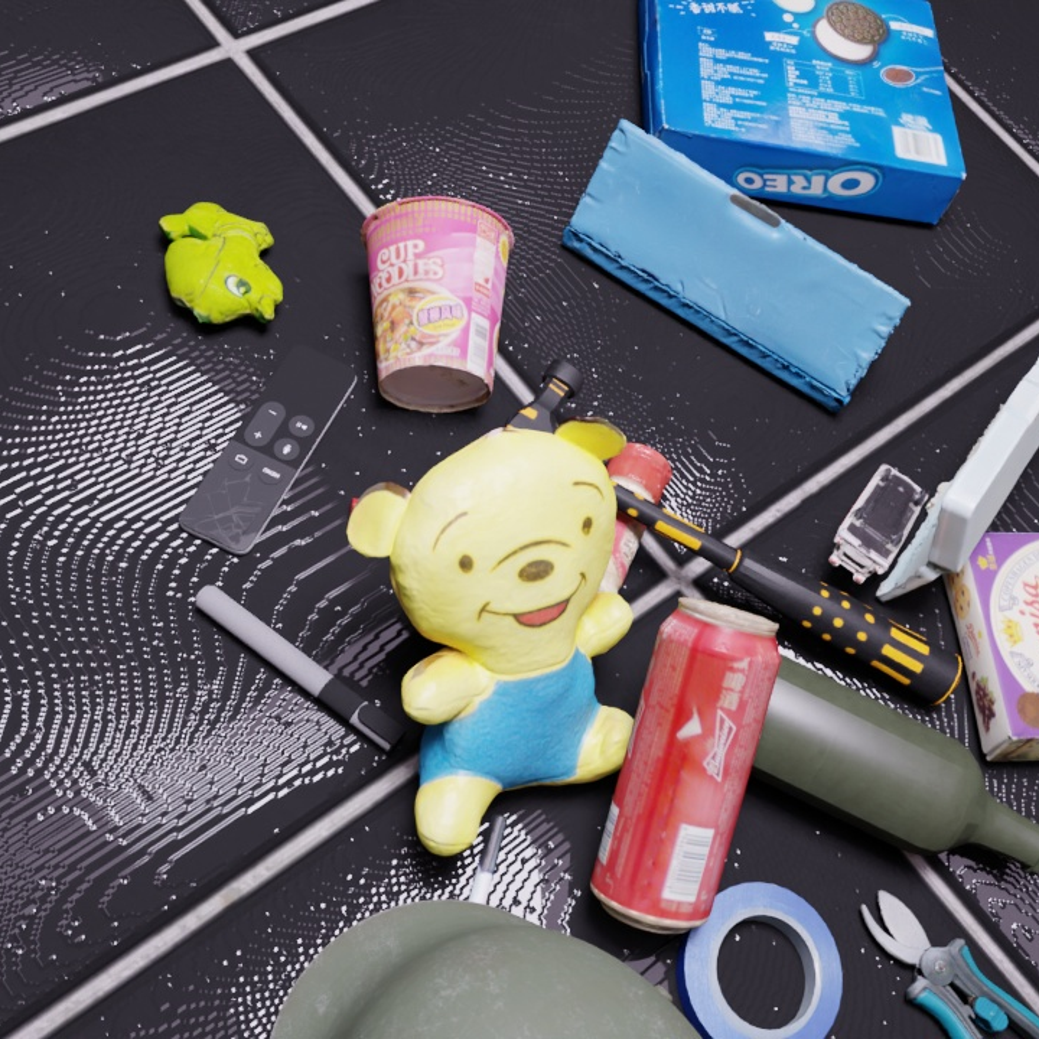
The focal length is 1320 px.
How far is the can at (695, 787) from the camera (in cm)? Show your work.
Opposite edges: (731, 607), (641, 929)
Physical span across the view ≈ 17.8 cm
Span in the image = √((731 − 641)² + (929 − 607)²) = 334 px
Distance from the camera = focal length × physical span ÷ span in the image = 1320 × 17.8 ÷ 334 = 70.3 cm
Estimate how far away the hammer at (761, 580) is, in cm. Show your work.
Opposite edges: (539, 396), (943, 702)
Physical span across the view ≈ 30.5 cm
Span in the image = √((943 − 539)² + (702 − 396)²) = 507 px
Distance from the camera = focal length × physical span ÷ span in the image = 1320 × 30.5 ÷ 507 = 79.4 cm
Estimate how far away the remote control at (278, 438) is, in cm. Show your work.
Opposite edges: (327, 356), (209, 542)
Physical span across the view ≈ 13.4 cm
Span in the image = √((327 − 209)² + (542 − 356)²) = 220 px
Distance from the camera = focal length × physical span ÷ span in the image = 1320 × 13.4 ÷ 220 = 80.4 cm
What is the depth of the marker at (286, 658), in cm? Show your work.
Opposite edges: (200, 591), (398, 743)
Physical span across the view ≈ 14.0 cm
Span in the image = √((398 − 200)² + (743 − 591)²) = 250 px
Distance from the camera = focal length × physical span ÷ span in the image = 1320 × 14.0 ÷ 250 = 73.9 cm
